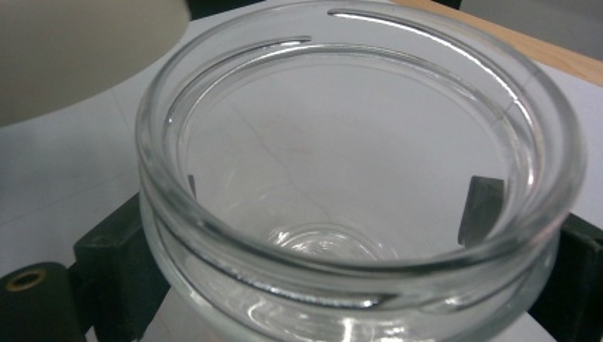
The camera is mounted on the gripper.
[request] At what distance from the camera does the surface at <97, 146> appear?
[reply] roughly 26.6 cm
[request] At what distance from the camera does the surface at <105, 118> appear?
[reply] roughly 29.1 cm
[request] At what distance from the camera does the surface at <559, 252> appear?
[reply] roughly 6.9 cm
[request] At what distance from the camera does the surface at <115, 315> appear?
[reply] roughly 6.4 cm
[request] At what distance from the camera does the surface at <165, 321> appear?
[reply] roughly 16.7 cm
